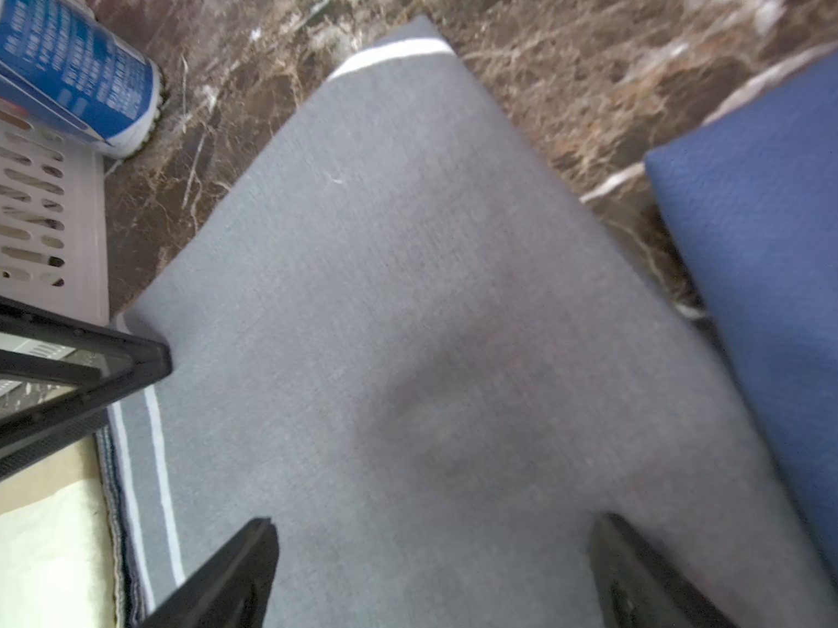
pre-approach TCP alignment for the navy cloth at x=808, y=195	Right 81 millimetres; up 77 millimetres
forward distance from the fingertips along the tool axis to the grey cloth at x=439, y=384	37 millimetres
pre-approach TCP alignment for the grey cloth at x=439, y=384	Right 2 millimetres; up 19 millimetres
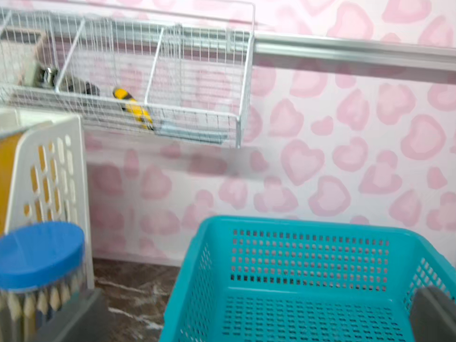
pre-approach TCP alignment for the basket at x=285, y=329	Right 40 millimetres; down 346 millimetres
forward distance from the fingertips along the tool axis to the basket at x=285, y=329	217 millimetres
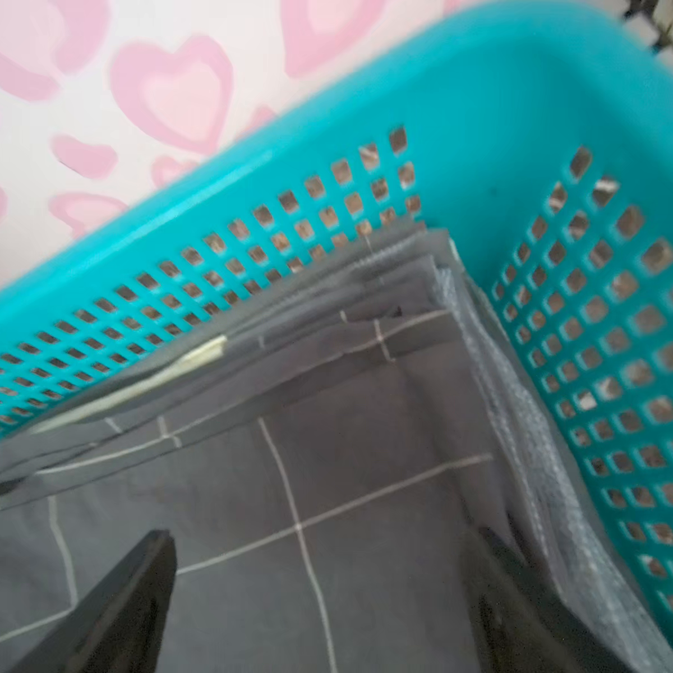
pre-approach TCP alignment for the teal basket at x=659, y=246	Right 84 millimetres; up 65 millimetres
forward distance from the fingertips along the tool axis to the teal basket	30 millimetres
